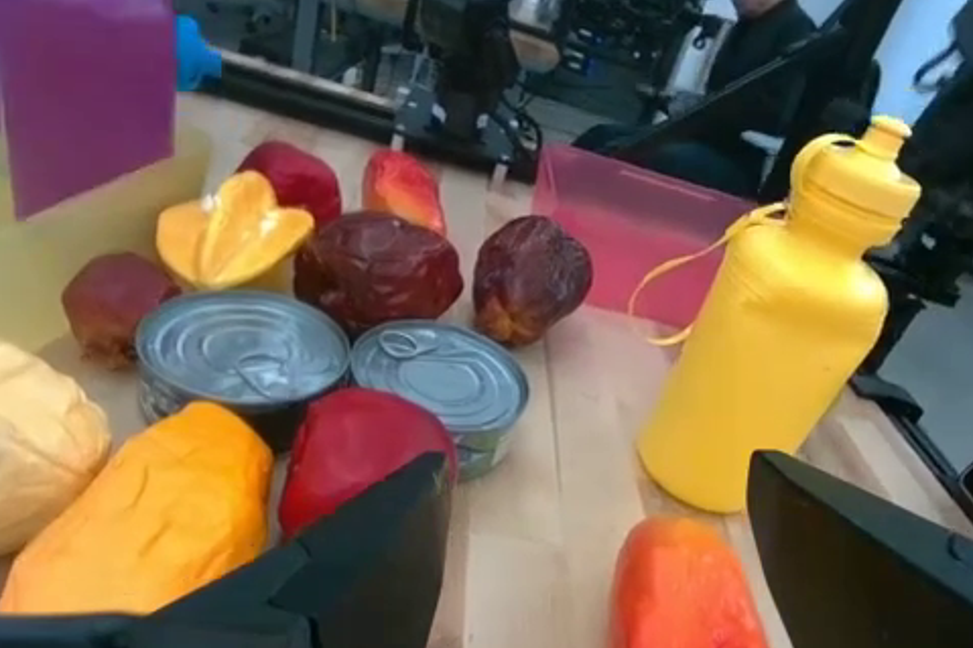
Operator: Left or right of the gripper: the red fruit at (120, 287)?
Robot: left
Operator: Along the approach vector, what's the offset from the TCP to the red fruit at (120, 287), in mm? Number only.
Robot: 182
